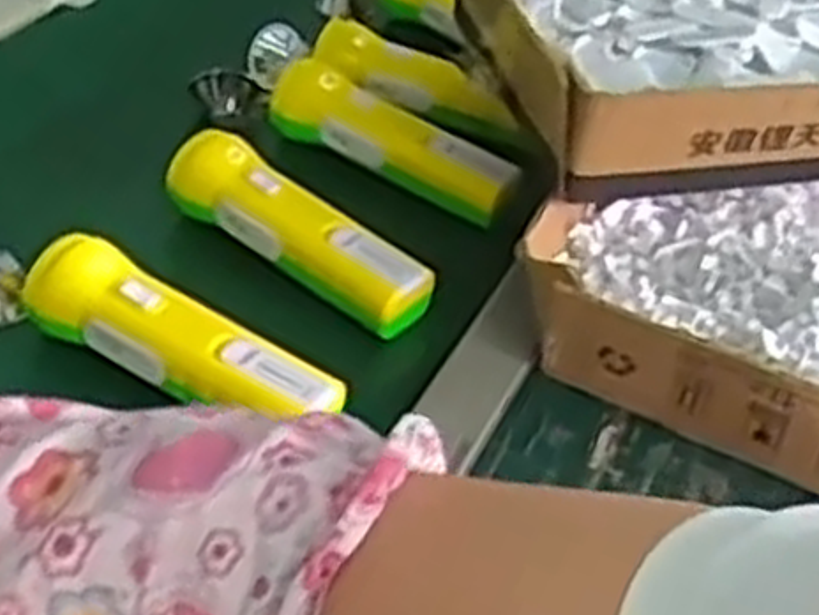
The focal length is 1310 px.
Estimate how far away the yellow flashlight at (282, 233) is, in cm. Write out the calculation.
Edges: (174, 152), (421, 316)
Actual span ≈ 16.7 cm
Span in pixels = √((421 − 174)² + (316 − 152)²) = 296 px
Depth = focal length × actual span ÷ span in pixels = 1310 × 16.7 ÷ 296 = 73.9 cm
